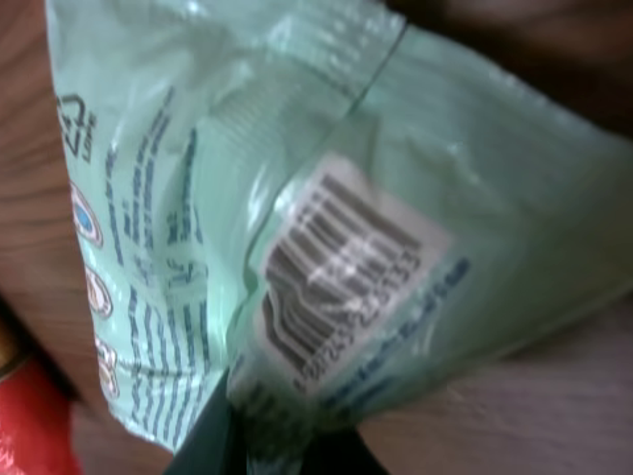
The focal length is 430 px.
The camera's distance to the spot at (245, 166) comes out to 7.9 centimetres.
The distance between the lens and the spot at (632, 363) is 7.0 centimetres.
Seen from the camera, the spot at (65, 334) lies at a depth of 17.6 centimetres.
